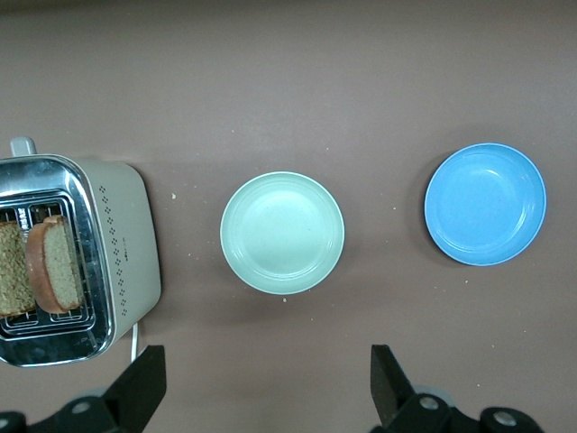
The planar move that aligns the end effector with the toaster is 222 mm left and 67 mm up.
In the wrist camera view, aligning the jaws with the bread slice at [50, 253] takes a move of 247 mm left and 9 mm up.
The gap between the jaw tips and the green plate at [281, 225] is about 417 mm.
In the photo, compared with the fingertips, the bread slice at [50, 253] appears higher.
